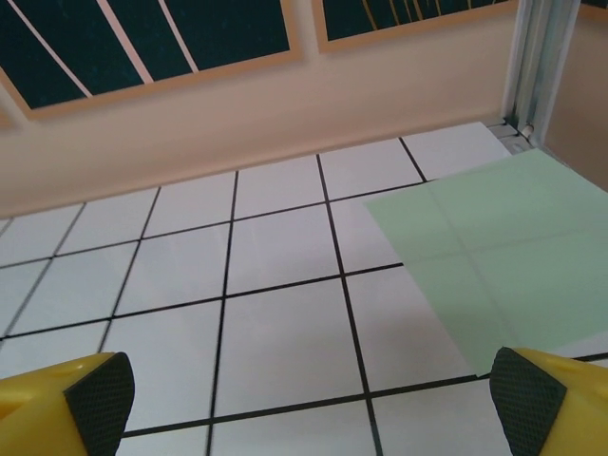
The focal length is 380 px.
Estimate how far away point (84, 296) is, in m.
0.344
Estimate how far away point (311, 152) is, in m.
0.483
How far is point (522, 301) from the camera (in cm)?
25.9
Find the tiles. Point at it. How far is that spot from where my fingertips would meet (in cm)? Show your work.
Where the fingertips would meet: pixel (312, 370), depth ~ 9.3 cm
Tiles: pixel (275, 324), depth ~ 28.3 cm
Forward = object depth - fingertip depth = 28.3 - 9.3 = 19.0 cm
Right of the fingertips ~ -2.4 cm
Down from the fingertips ~ 3.5 cm
Straight-line distance = sqrt(forward**2 + right**2 + down**2) = sqrt(19.0**2 + (-2.4)**2 + 3.5**2) = 19.5 cm
